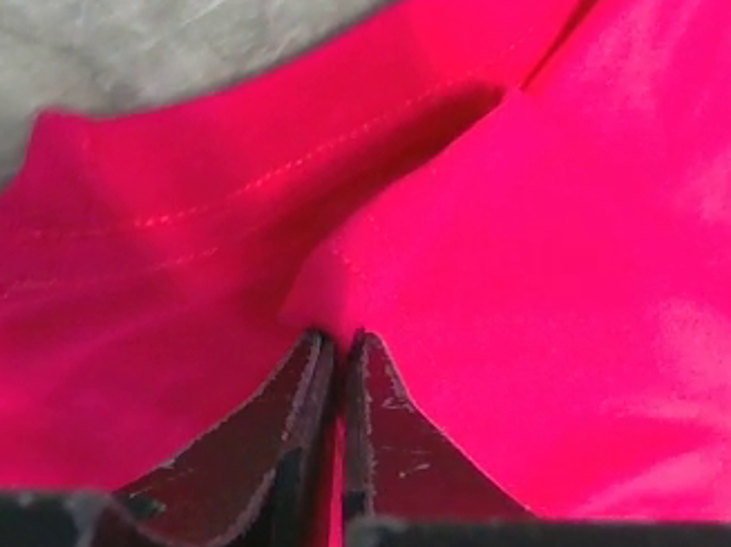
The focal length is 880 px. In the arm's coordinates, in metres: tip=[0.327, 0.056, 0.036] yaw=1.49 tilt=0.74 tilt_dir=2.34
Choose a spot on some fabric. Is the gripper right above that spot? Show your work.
Fabric: pixel (638, 181)
Going straight down, the gripper lands at: (301, 313)
Gap right in the picture ≈ 0.082 m
Gap up in the picture ≈ 0.015 m
Picture right, in the arm's axes = (cos(yaw), sin(yaw)) = (cos(1.49), sin(1.49)) = (0.081, 0.997)
Picture up, in the arm's axes = (-sin(yaw), cos(yaw)) = (-0.997, 0.081)
Move = gap right · picture right + gap up · picture up = 0.082 · (0.081, 0.997) + 0.015 · (-0.997, 0.081) = (-0.008, 0.083) m
Target = tip + move = (0.327, 0.056) + (-0.008, 0.083) = (0.319, 0.139) m
Distance to move = √((-0.008)² + 0.083²) = 0.083 m
Lined up (within 0.02 m)? 0.083 ≥ 0.02, so no
